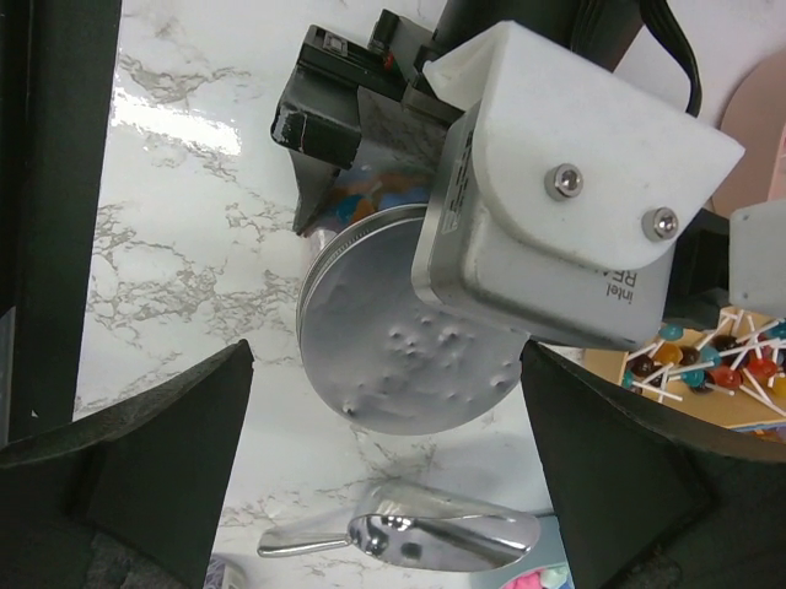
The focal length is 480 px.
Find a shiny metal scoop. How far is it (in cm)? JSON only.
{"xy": [413, 527], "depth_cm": 28.9}
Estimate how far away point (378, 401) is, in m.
0.168
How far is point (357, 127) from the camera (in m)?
0.120
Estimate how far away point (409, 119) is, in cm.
22.6
